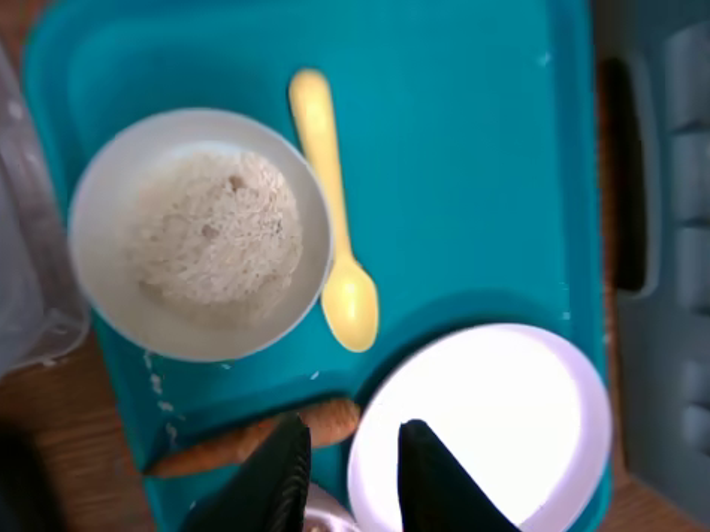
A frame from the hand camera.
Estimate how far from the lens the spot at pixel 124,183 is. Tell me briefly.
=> About 23.9 centimeters.
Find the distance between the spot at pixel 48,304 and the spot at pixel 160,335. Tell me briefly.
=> About 7.1 centimeters apart.
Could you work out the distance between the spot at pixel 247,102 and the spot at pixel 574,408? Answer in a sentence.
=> I'd say 29.5 centimeters.
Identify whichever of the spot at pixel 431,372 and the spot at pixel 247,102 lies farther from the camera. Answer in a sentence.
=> It's the spot at pixel 431,372.
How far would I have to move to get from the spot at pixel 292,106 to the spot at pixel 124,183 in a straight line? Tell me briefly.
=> Best guess: 9.5 centimeters.
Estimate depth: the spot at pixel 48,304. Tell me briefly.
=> 25.9 centimeters.
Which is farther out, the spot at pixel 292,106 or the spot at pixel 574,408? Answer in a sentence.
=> The farther one is the spot at pixel 574,408.
